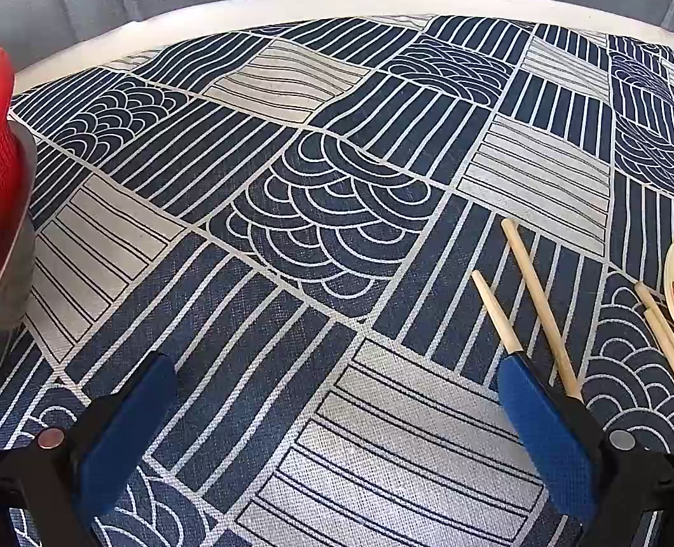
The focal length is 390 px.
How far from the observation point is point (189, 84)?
8.05 inches

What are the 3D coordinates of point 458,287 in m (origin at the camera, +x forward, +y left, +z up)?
(0.132, -0.042, -0.005)

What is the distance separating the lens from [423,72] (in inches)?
8.33

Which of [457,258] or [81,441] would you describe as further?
[457,258]

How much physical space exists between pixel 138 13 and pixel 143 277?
0.943ft

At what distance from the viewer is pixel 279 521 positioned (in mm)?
92

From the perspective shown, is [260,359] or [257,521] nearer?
[257,521]

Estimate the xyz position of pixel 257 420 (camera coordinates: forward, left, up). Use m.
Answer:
(0.108, 0.023, -0.043)

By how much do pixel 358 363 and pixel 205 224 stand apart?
0.080 m

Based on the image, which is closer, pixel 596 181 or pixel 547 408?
pixel 547 408

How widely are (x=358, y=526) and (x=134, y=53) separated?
327 mm

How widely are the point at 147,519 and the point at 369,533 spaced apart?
0.064 meters

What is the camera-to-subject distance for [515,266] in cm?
13.7

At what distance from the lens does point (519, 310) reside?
127 mm

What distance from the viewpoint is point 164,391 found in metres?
0.101

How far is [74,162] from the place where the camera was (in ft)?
0.556

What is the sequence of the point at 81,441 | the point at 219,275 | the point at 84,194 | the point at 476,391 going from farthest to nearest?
the point at 84,194 > the point at 219,275 > the point at 476,391 > the point at 81,441

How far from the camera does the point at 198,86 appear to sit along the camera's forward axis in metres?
0.203

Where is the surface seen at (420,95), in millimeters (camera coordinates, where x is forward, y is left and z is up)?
(196, -46, 97)

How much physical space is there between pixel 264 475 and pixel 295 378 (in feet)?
0.102

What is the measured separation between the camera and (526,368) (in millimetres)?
96

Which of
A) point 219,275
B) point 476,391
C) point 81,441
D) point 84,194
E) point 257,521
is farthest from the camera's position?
point 84,194

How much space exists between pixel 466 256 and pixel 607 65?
275 millimetres
